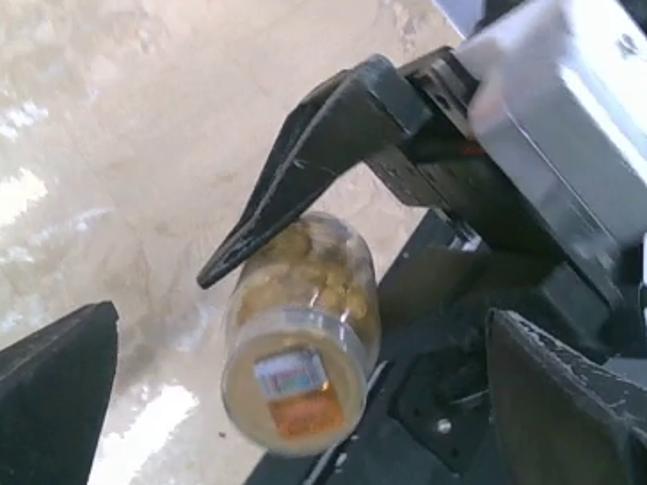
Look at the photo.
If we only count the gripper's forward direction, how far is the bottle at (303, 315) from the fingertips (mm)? 28
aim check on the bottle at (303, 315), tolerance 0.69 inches nope
